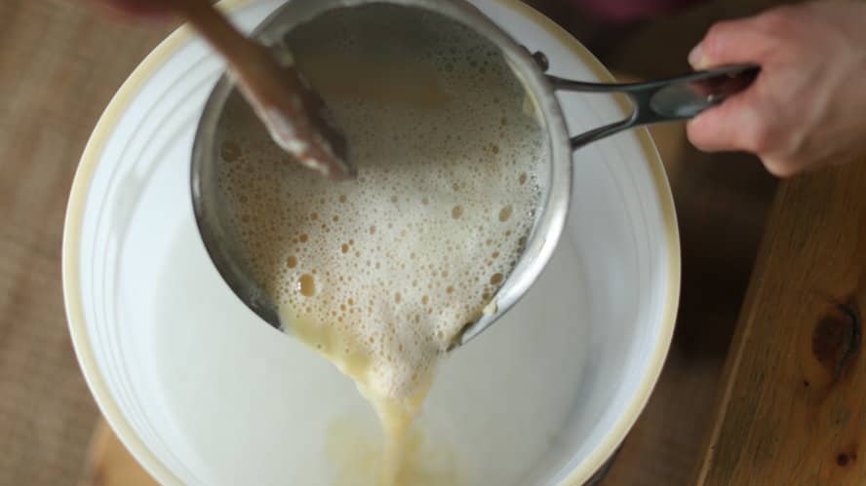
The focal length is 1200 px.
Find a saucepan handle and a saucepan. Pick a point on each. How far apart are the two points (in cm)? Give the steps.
Saucepan handle: at (662, 95), depth ≈ 60.7 cm
Saucepan: at (534, 88), depth ≈ 62.4 cm
Difference across the image ≈ 6.3 cm
Depth difference = 62.4 − 60.7 = 1.7 cm
Straight-line distance = √(difference across the image² + depth difference²) = √(6.3² + 1.7²) = 6.5 cm
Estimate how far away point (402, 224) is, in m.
0.71
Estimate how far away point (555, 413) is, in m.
0.78
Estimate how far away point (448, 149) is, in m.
0.71
